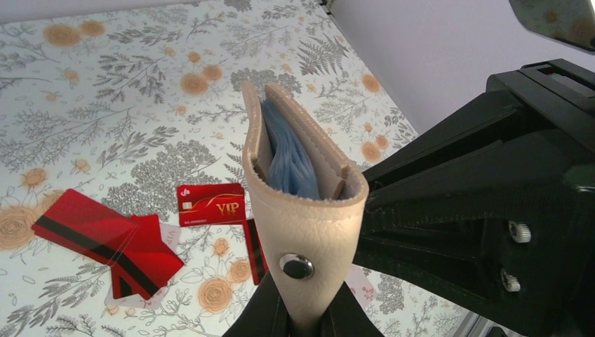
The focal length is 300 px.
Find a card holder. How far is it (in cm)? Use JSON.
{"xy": [309, 227], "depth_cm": 5.1}
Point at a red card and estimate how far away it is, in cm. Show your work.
Pixel: (211, 203)
Edge pixels: (178, 206), (244, 202)
Apparent size = √((244 - 178)² + (206 - 202)²) = 66 px
Physical size ≈ 8.5 cm
Depth = focal length × physical size / apparent size = 300 × 8.5 / 66 = 38.6 cm
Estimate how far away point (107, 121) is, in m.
0.392
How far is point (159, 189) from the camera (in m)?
0.385
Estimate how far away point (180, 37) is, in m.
0.494
